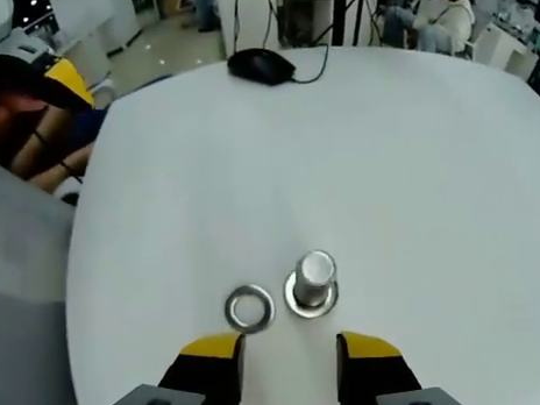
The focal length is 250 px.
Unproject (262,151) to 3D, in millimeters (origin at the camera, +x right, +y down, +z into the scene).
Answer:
(-8, -50, 241)

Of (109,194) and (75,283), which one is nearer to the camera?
(75,283)

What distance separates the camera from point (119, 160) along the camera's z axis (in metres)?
0.266

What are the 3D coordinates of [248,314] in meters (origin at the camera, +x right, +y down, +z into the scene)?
(-0.016, 0.077, 0.159)

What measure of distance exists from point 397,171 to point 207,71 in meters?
0.327

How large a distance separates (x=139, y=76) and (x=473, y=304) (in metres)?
3.051

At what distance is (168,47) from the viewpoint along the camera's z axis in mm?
2645

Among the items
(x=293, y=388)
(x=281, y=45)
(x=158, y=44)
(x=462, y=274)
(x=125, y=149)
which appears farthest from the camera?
(x=158, y=44)

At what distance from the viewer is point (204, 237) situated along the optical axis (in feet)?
0.640

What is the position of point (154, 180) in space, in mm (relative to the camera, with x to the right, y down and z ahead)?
(-120, -24, 237)

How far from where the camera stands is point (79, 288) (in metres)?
0.179

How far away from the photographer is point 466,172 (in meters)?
0.209

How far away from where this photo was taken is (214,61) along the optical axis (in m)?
2.097

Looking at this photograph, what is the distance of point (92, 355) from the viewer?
0.469ft

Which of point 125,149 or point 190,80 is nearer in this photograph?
point 125,149

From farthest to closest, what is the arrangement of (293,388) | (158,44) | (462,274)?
(158,44), (462,274), (293,388)

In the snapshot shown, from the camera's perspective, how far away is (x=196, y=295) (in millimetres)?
170

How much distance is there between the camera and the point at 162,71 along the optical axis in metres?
2.164

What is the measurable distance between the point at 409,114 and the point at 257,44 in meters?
1.798

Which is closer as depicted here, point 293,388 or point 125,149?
point 293,388

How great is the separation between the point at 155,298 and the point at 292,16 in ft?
7.702

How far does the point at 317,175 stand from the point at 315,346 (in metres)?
0.143

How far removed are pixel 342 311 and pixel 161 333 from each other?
136 millimetres
